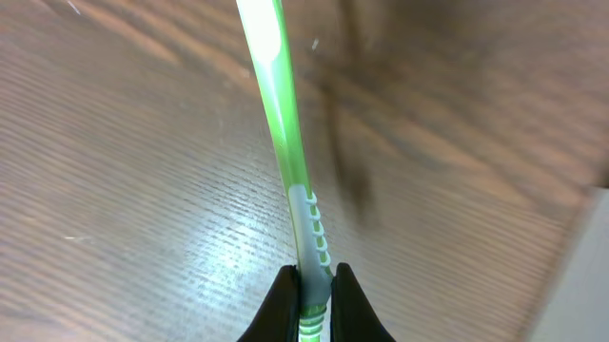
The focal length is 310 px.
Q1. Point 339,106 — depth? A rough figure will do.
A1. 18 cm

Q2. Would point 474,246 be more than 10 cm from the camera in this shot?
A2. yes

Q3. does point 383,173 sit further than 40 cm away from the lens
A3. no

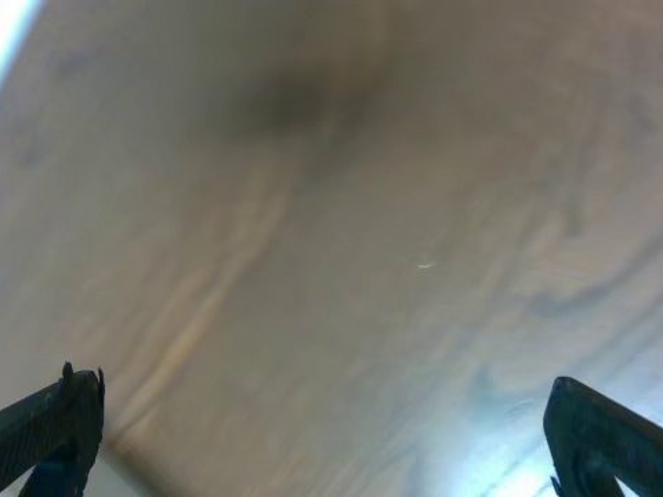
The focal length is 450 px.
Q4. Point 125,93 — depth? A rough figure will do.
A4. 40 cm

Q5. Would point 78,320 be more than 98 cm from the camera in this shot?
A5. no

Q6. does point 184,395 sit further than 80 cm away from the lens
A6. no

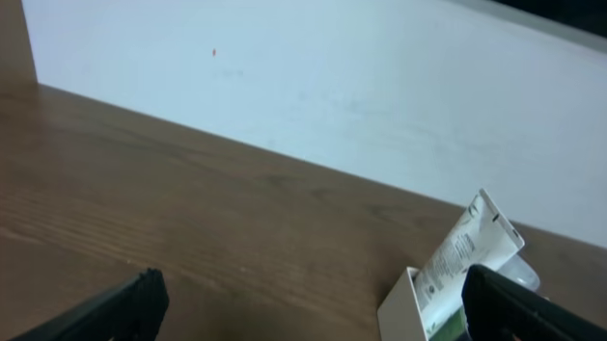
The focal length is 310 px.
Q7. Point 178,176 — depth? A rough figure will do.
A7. 54 cm

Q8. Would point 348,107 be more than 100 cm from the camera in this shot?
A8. no

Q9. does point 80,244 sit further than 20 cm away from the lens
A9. yes

